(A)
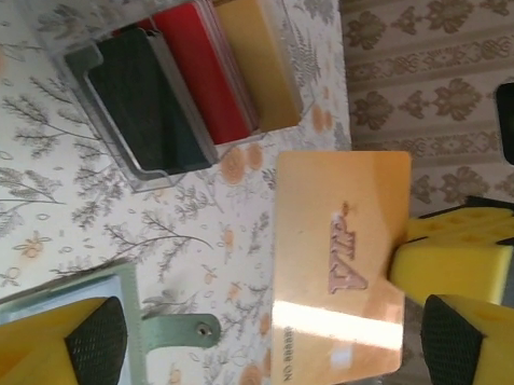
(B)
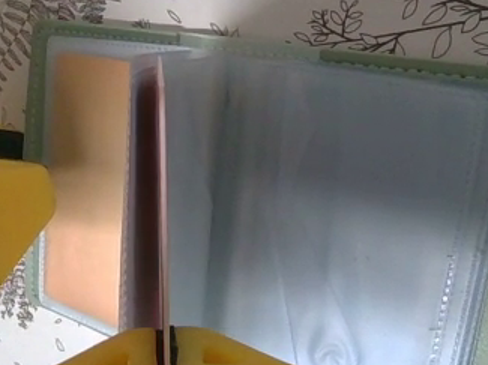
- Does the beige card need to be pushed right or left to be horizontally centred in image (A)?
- left
